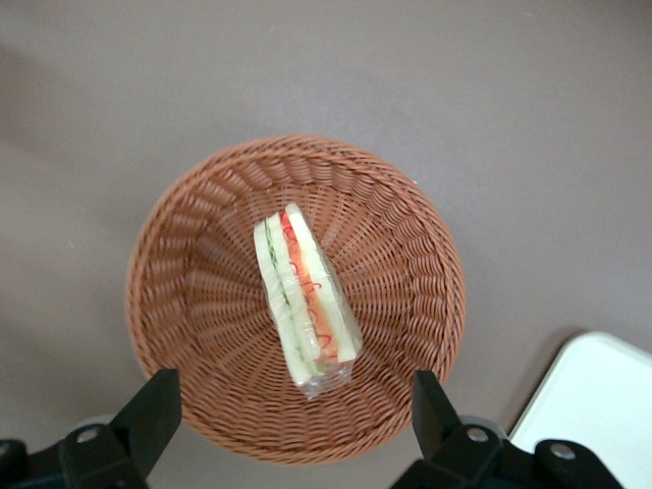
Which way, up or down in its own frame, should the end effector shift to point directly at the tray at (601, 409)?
down
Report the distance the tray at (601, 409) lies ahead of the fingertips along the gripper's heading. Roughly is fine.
around 22 centimeters
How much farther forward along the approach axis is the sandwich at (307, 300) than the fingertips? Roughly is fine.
around 13 centimeters
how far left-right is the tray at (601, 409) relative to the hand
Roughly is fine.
right by 30 centimeters
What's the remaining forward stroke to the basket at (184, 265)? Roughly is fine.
around 21 centimeters
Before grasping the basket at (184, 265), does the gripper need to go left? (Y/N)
Y
